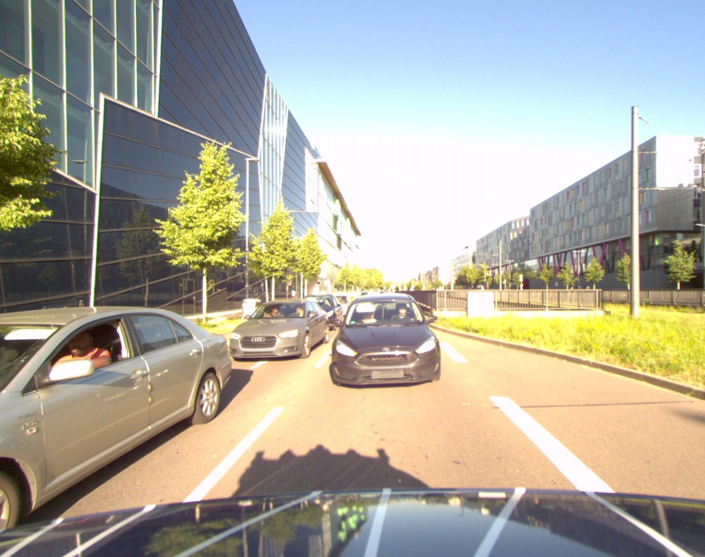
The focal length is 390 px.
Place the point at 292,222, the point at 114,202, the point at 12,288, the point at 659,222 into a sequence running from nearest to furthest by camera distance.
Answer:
the point at 12,288 < the point at 114,202 < the point at 292,222 < the point at 659,222

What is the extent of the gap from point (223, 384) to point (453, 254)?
6339cm

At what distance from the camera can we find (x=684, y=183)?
6294 centimetres

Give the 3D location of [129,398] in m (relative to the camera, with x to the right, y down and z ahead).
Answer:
(-1.90, 1.04, 3.59)

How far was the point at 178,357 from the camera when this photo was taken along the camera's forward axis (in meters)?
4.57

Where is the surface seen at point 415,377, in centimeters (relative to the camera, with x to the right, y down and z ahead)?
(100, 150, 588)

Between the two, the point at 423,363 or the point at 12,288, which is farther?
the point at 12,288

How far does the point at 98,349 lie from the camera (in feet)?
12.7

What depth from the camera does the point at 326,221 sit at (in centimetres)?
7478

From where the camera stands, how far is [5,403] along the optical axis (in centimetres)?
271

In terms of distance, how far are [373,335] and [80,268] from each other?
47.3 feet

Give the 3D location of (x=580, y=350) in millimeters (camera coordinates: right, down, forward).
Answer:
(5435, 1707, 8828)

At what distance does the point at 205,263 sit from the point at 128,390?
12.8 meters

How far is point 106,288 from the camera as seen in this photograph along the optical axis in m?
17.4

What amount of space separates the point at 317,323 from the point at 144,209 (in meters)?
13.8

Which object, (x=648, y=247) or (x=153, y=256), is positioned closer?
(x=153, y=256)

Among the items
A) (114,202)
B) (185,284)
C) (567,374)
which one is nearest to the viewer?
(567,374)

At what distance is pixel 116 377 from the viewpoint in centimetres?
370

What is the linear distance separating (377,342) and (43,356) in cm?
423

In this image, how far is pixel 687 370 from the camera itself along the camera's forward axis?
6181 mm

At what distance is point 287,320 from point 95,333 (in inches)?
254

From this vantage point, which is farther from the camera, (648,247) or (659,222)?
(648,247)

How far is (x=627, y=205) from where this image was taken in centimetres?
7194
